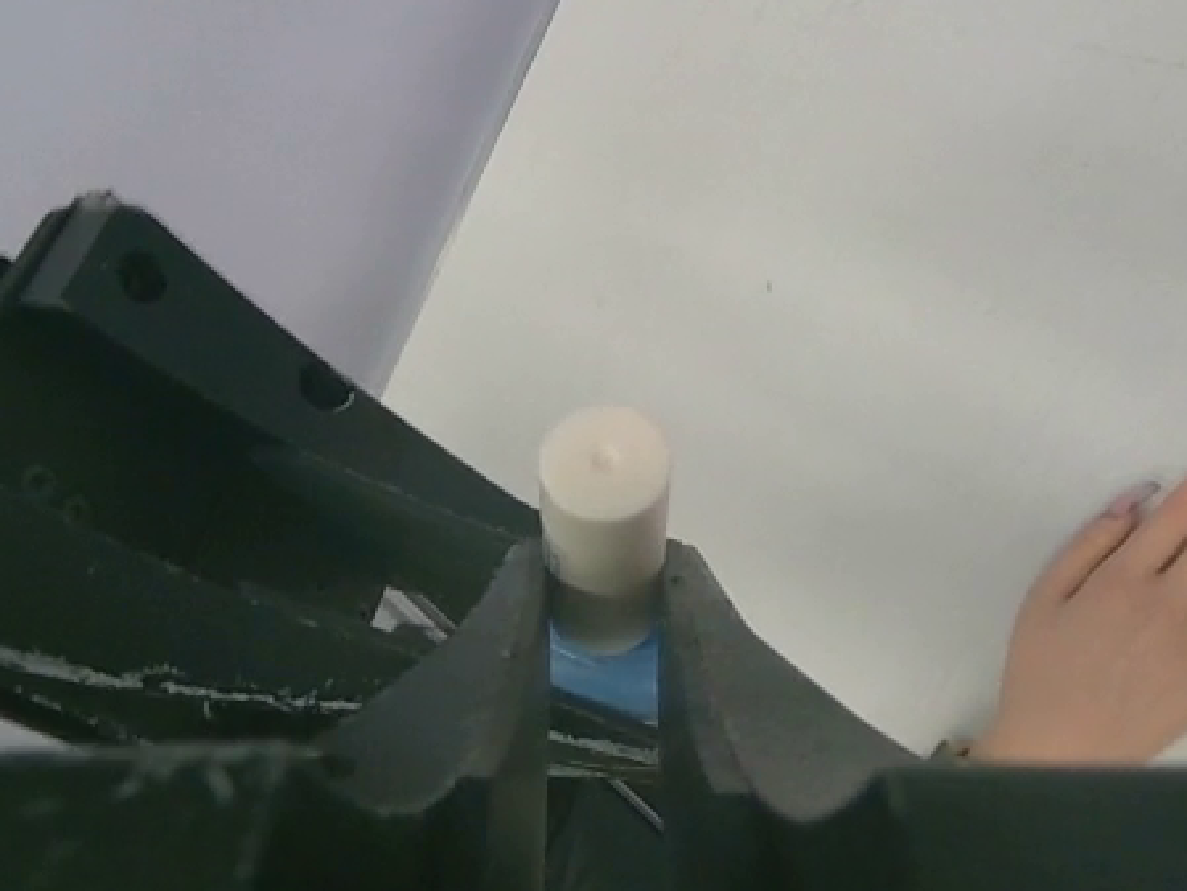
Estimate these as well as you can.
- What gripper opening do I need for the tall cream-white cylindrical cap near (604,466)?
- 1.4 cm
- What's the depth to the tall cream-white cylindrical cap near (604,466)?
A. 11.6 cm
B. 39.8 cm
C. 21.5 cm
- A
